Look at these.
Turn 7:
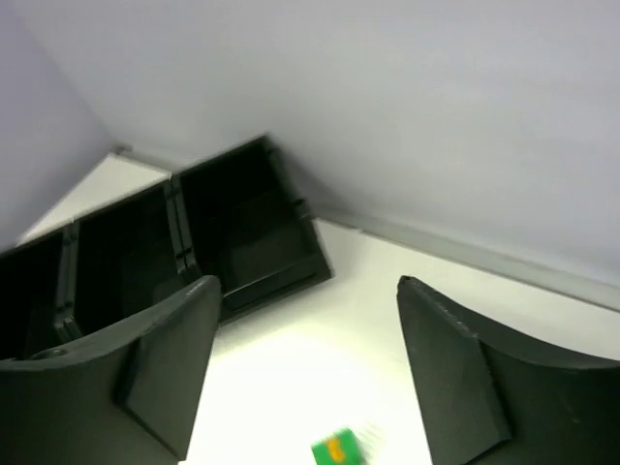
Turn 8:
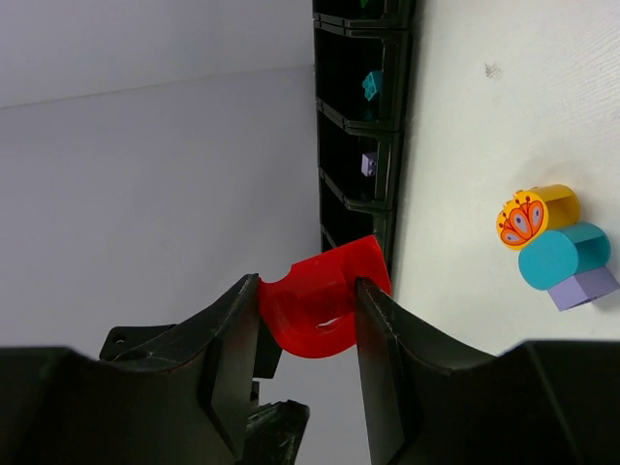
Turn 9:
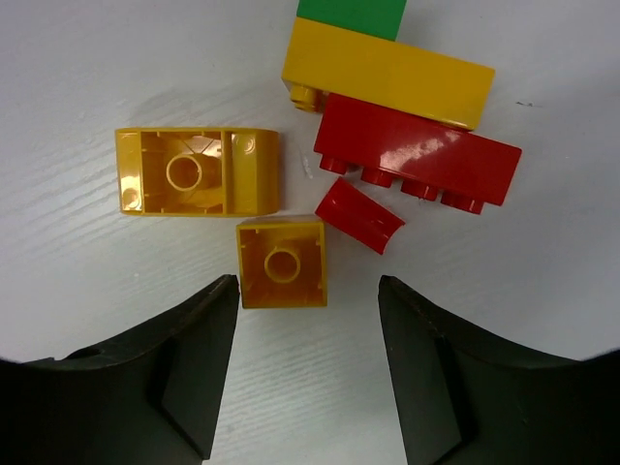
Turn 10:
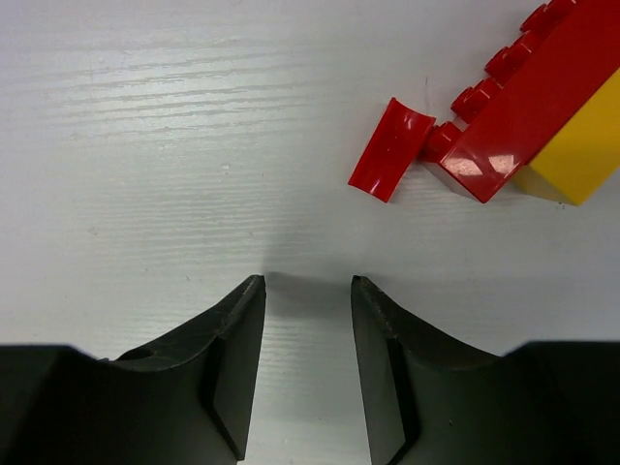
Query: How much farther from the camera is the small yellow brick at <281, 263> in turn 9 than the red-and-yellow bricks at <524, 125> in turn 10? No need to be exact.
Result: 0.04 m
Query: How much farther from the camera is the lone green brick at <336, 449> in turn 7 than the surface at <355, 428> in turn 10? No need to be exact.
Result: 0.11 m
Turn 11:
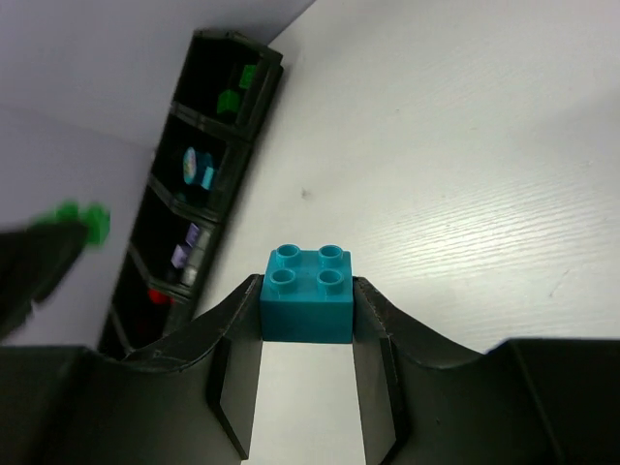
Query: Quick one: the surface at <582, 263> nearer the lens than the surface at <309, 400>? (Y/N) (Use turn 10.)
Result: Y
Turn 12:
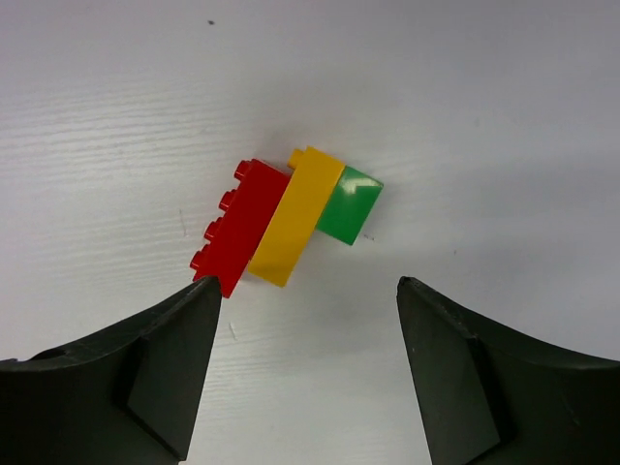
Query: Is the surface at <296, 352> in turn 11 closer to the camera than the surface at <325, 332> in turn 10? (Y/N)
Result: N
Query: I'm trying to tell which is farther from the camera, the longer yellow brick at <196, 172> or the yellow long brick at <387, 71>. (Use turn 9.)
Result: The longer yellow brick
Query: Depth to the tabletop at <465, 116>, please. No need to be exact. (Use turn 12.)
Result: 0.19 m
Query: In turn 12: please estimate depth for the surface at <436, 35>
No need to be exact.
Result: 0.19 m
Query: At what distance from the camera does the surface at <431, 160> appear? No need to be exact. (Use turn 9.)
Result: 0.12 m
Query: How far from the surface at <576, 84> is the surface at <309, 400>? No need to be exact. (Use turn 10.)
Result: 0.15 m
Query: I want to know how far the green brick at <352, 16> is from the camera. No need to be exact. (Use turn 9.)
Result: 0.11 m
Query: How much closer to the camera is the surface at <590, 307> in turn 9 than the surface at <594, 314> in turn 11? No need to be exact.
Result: 0.08 m
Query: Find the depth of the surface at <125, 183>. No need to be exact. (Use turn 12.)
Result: 0.20 m
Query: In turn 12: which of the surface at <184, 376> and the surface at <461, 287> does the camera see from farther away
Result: The surface at <461, 287>
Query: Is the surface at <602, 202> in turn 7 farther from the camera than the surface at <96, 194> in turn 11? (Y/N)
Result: N
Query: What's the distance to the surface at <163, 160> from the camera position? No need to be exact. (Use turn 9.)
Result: 0.14 m
